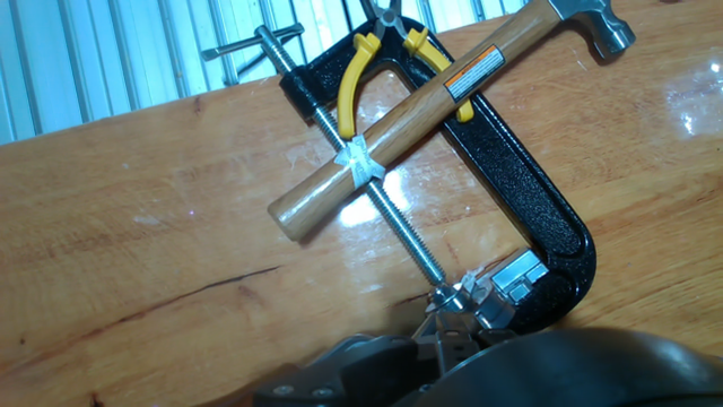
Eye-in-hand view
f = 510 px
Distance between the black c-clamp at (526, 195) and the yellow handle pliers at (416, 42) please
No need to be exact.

Approximately 158 mm.

